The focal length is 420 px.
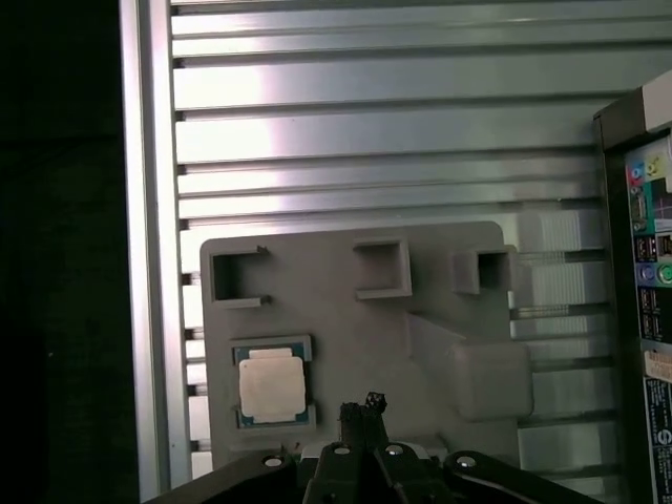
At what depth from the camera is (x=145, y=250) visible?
29.8 cm

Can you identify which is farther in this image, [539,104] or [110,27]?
[110,27]

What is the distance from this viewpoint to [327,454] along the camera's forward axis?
0.358ft

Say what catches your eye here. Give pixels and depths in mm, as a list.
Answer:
- cpu (270, 383): 276 mm

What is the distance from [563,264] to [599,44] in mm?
169

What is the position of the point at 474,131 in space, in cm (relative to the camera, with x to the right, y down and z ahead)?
(10.3, -9.3, 30.7)

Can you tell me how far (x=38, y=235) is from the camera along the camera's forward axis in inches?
43.92

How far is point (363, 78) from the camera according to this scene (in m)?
0.31

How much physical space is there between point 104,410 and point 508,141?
3.930ft

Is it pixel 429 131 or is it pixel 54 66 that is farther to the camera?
pixel 54 66

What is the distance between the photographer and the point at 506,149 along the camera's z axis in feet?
1.01

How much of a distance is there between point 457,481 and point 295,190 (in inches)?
9.26

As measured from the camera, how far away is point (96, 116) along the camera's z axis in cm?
111.2

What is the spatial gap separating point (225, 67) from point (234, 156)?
6.7 cm

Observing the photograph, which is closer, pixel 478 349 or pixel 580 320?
pixel 478 349

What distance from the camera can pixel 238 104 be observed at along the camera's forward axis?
0.30 metres

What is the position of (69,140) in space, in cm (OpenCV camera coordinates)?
(-71.4, -31.7, 111.0)

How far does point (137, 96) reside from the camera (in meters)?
0.30
